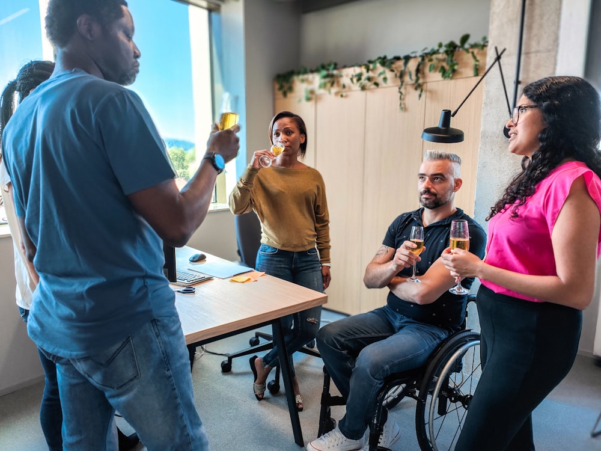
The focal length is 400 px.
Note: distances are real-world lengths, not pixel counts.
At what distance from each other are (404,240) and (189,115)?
239cm

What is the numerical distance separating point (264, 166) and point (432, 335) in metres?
1.11

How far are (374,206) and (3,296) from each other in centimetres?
251

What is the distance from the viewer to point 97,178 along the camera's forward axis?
0.78 meters

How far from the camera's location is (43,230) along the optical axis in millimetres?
807

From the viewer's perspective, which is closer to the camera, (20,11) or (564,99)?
(564,99)

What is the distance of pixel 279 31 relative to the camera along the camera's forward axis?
3592 mm

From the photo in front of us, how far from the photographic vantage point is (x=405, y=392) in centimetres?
163

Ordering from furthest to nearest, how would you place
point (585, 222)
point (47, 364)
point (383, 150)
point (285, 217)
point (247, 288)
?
point (383, 150) > point (285, 217) > point (247, 288) > point (47, 364) > point (585, 222)

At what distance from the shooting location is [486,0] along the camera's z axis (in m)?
2.77

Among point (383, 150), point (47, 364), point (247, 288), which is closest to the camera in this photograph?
point (47, 364)

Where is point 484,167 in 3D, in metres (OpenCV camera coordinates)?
(1.06, -0.33, 2.28)

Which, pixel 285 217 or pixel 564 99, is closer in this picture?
pixel 564 99

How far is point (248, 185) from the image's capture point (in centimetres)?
201

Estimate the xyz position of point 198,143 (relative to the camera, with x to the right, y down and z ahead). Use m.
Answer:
(-0.93, -0.74, 3.59)

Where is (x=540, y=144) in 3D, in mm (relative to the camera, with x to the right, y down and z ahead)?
(719, -242, 1187)

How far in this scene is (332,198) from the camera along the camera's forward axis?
3.43m

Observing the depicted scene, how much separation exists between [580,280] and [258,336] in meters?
2.23

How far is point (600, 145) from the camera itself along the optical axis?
8.00 feet

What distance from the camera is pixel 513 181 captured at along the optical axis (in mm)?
1291

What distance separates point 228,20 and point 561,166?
3.10 metres

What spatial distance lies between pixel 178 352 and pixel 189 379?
8 centimetres
